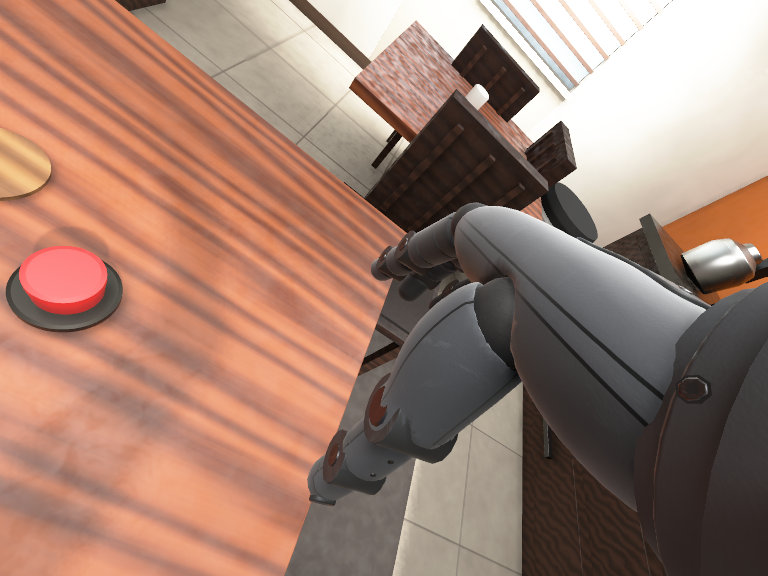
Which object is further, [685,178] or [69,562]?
[685,178]

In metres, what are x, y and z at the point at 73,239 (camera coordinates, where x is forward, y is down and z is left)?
(0.433, -0.062, 0.396)

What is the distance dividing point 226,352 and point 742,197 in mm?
3616

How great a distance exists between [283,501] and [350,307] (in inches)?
12.61

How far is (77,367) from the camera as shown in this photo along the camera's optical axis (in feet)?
1.25

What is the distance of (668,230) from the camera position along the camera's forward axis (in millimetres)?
2864

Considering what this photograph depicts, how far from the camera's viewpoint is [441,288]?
2.04 meters

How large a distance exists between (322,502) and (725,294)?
3101 mm

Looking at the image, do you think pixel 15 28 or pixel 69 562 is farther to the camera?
pixel 15 28

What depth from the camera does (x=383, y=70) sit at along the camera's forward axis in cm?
117.2

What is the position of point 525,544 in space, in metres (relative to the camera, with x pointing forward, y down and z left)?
(1.546, 1.169, -0.645)

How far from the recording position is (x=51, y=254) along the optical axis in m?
0.37

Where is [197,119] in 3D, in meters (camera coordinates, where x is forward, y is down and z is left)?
(0.627, -0.311, 0.345)

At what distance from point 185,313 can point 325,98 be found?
2.16m

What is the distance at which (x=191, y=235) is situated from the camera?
0.52 meters

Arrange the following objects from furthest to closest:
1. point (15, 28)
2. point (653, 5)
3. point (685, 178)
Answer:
1. point (685, 178)
2. point (653, 5)
3. point (15, 28)

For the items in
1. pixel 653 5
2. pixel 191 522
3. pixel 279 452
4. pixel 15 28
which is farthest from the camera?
pixel 653 5

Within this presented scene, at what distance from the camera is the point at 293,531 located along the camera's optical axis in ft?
1.42

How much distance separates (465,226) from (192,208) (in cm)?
55.3

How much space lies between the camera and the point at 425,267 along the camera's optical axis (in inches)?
6.65

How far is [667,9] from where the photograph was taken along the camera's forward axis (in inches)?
78.47

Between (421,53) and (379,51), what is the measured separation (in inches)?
54.03

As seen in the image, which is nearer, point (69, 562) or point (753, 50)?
point (69, 562)
